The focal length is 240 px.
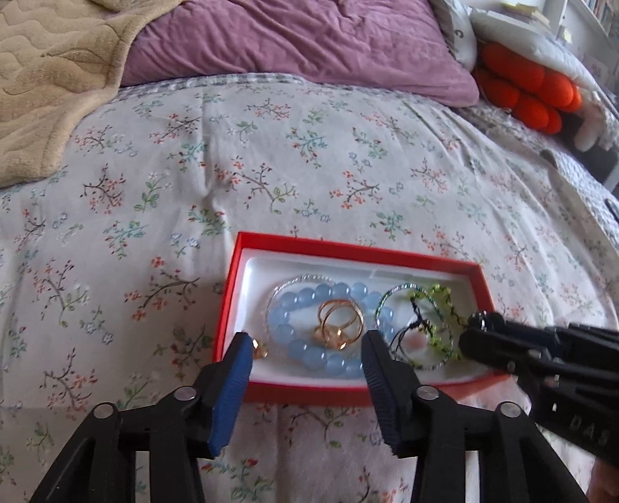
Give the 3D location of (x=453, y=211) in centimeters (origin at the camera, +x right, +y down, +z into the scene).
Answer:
(17.5, -5.9, 30.4)

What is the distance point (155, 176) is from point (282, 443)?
26.4 cm

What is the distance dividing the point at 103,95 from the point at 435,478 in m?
0.55

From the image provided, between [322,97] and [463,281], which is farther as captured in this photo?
[322,97]

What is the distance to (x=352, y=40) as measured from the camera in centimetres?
41.2

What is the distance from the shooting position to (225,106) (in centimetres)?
31.0

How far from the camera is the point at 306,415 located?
159mm

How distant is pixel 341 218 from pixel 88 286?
0.24 m

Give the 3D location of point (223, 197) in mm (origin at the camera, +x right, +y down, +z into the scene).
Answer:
(-82, -59, 251)

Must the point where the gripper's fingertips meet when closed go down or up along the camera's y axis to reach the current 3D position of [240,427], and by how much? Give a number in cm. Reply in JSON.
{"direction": "down", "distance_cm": 6.9}

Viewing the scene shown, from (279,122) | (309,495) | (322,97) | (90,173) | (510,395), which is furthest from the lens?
(322,97)

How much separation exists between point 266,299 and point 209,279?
59mm

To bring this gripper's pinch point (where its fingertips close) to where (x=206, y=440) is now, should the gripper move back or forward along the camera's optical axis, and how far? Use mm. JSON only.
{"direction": "back", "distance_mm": 71}

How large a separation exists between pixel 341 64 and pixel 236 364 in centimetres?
52.6

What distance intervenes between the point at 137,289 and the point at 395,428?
0.643 feet

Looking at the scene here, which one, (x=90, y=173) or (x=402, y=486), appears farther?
(x=90, y=173)

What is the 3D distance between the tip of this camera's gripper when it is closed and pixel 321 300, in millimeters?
44

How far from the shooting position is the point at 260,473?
0.428ft

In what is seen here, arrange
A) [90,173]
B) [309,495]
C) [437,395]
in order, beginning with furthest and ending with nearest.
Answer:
[90,173] → [309,495] → [437,395]

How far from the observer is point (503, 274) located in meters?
0.26

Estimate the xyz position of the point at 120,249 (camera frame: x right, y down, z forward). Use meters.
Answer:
(-0.163, -0.009, 0.200)

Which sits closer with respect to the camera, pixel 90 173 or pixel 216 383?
pixel 216 383

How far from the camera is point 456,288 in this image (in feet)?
0.61

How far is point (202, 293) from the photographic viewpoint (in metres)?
0.19

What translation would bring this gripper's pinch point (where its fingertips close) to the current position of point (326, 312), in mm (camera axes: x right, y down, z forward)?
(10, -2, 40)

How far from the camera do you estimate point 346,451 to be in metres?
0.15

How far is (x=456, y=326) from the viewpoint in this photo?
6.82 inches
